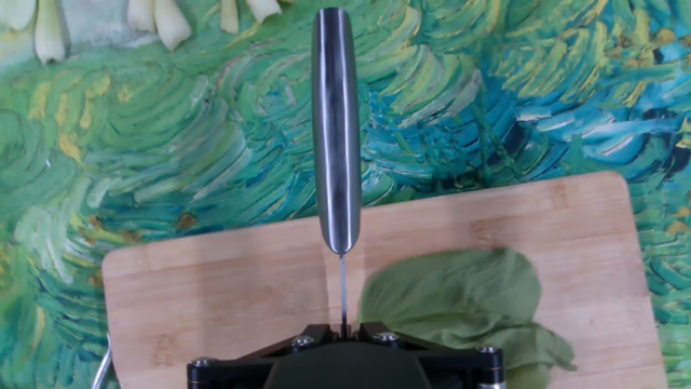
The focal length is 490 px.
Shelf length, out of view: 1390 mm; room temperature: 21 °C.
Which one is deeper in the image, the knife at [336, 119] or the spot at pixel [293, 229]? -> The spot at pixel [293, 229], it's more distant.
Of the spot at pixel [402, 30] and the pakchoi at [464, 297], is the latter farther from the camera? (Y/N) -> N
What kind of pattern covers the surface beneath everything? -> Swirling green and blue painted brushstrokes
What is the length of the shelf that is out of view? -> The shelf is 1390 mm long.
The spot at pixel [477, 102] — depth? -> It's roughly 23.5 cm from the lens.
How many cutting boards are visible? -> One
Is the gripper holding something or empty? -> Holding something
